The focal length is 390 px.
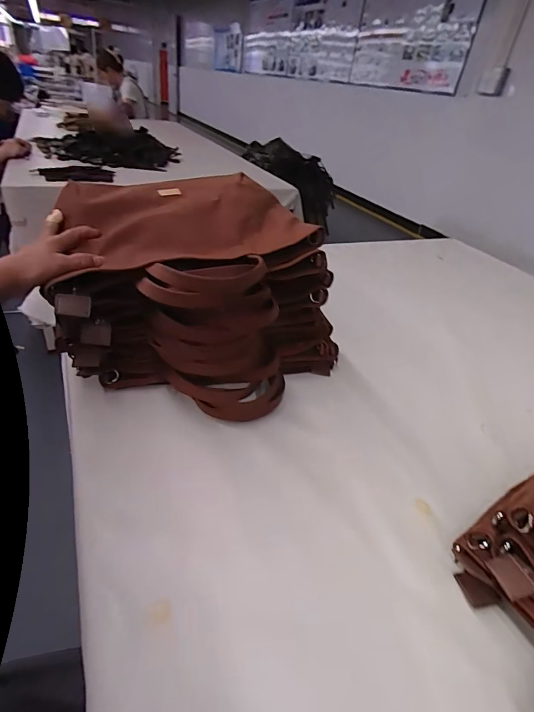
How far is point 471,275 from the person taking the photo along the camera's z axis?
40.45 inches

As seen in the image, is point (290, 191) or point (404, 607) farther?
point (290, 191)

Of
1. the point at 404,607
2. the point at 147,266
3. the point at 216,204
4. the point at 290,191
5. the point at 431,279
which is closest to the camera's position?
the point at 404,607

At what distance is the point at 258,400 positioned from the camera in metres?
0.505

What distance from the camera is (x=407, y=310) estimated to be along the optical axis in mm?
1011

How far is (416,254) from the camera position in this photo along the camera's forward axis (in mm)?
1099

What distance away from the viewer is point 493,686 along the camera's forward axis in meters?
0.315

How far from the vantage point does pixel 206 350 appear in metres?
0.444

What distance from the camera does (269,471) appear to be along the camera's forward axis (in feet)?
1.567

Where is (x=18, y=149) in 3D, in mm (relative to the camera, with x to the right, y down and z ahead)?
(-935, -777, 1452)

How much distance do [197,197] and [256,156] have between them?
1.603 metres

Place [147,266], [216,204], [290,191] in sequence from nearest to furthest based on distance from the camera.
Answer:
[147,266] < [216,204] < [290,191]

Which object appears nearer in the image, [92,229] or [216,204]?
[92,229]

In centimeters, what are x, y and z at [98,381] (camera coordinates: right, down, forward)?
(-22.4, 3.4, 51.5)

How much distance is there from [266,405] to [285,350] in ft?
0.349

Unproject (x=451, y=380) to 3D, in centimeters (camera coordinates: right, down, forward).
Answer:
(44.0, 5.9, 92.1)

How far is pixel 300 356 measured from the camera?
1.954 ft

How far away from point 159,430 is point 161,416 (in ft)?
0.081

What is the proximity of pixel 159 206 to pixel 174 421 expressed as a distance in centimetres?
29.8

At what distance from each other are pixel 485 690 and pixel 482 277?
92.7cm

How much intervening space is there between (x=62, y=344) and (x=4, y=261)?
11.2 centimetres

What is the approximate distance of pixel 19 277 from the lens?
409 mm
